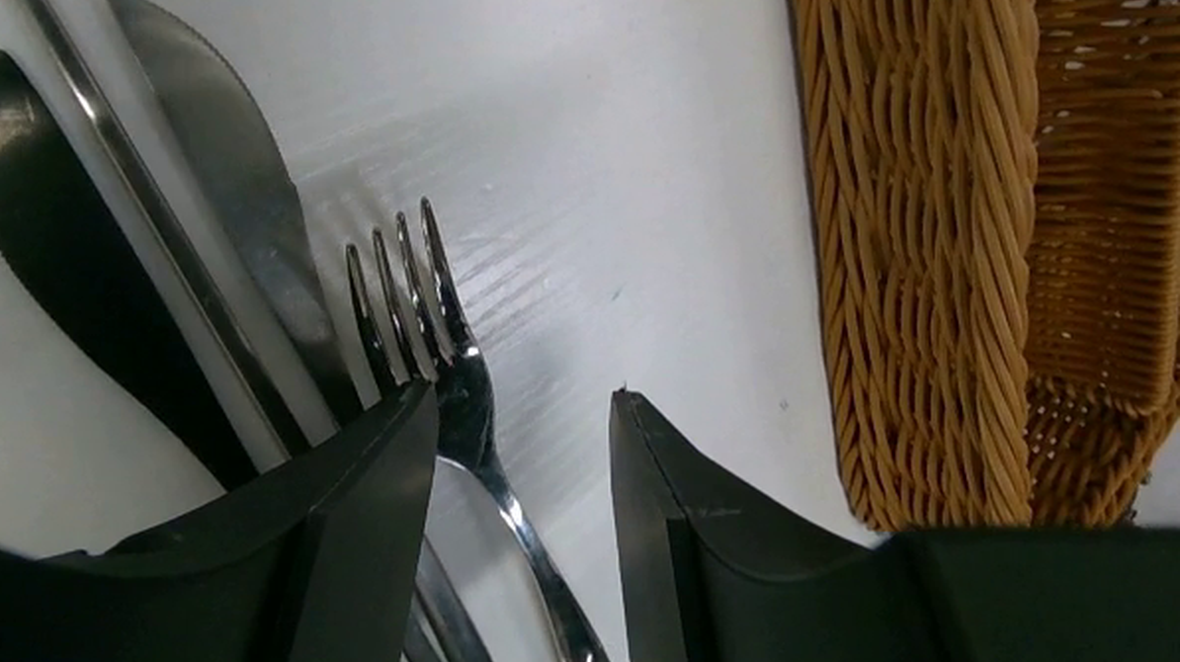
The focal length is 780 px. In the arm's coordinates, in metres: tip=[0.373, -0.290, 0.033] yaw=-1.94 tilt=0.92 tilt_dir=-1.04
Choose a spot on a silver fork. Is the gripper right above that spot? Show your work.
Silver fork: pixel (433, 354)
Going straight down, the gripper lands at: (468, 384)
Gap right in the image ≈ -0.008 m
Gap up in the image ≈ 0.008 m
Image right, in the arm's axes = (cos(yaw), sin(yaw)) = (cos(-1.94), sin(-1.94)) = (-0.361, -0.933)
Image up, in the arm's axes = (-sin(yaw), cos(yaw)) = (0.933, -0.361)
Move = gap right × image right + gap up × image up = -0.008 × (-0.361, -0.933) + 0.008 × (0.933, -0.361) = (0.010, 0.005) m
New position = tip + move = (0.373, -0.290) + (0.010, 0.005) = (0.383, -0.285) m
Distance to move = √(0.010² + 0.005²) = 0.011 m
Lined up (within 0.02 m)? 0.011 < 0.02, so yes
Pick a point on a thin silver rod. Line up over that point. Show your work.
Thin silver rod: pixel (113, 153)
Going straight down, the gripper lands at: (468, 384)
Gap right in the image ≈ -0.062 m
Gap up in the image ≈ 0.047 m
Image right, in the arm's axes = (cos(yaw), sin(yaw)) = (cos(-1.94), sin(-1.94)) = (-0.361, -0.933)
Image up, in the arm's axes = (-sin(yaw), cos(yaw)) = (0.933, -0.361)
Move = gap right × image right + gap up × image up = -0.062 × (-0.361, -0.933) + 0.047 × (0.933, -0.361) = (0.066, 0.041) m
New position = tip + move = (0.373, -0.290) + (0.066, 0.041) = (0.439, -0.249) m
Distance to move = √(0.066² + 0.041²) = 0.078 m
Lined up to begin with (within 0.02 m)? 0.078 ≥ 0.02, so no
